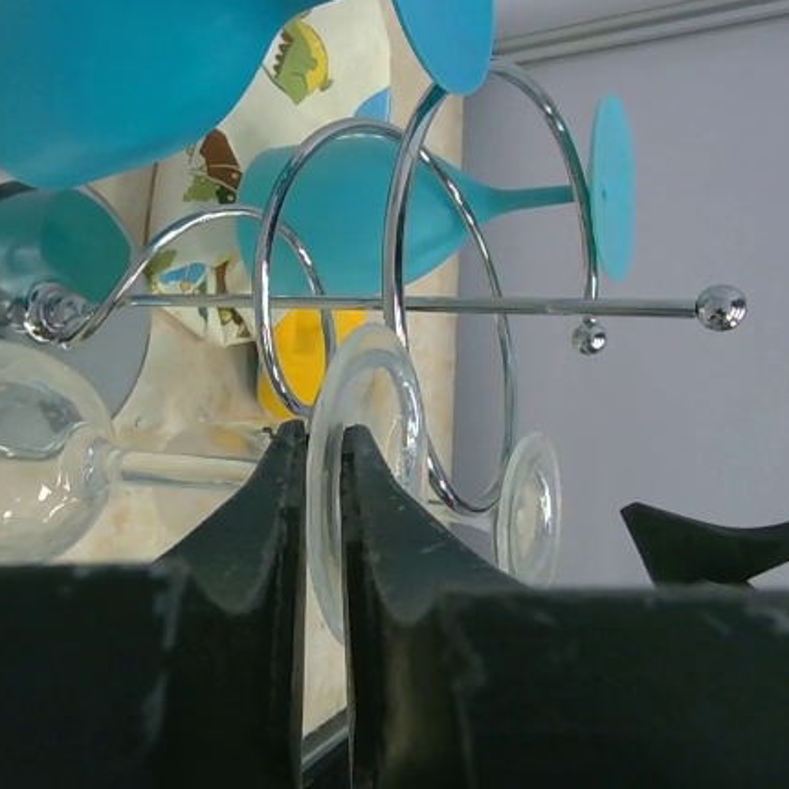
Query: Which is closer to the hand's fingertips, the dinosaur-print cloth at 323,72 or the yellow cloth at 300,331?
Result: yellow cloth
